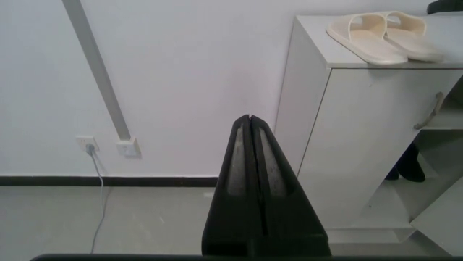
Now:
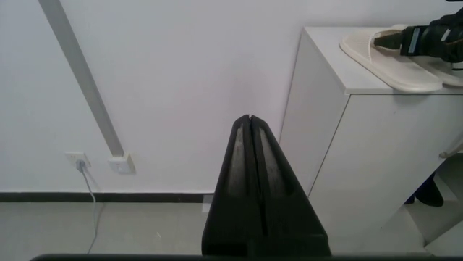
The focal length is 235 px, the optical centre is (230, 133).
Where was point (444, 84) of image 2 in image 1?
[409, 59]
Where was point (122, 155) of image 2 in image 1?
[129, 139]
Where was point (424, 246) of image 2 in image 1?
[409, 222]
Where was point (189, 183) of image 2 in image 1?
[191, 167]
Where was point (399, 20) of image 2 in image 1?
[380, 8]
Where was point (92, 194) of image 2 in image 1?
[101, 178]
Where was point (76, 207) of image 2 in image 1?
[84, 191]
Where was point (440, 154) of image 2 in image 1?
[414, 126]
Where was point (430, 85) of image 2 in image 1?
[397, 58]
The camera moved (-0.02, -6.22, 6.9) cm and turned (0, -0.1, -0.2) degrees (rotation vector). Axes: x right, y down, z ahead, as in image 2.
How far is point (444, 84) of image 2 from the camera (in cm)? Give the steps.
In image 1: (409, 59)
Lens distortion: too large to triangulate
Depth ≈ 38.7 cm
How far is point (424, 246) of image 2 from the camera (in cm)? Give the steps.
In image 1: (409, 222)
Lens distortion: too large to triangulate
Depth ≈ 87.3 cm
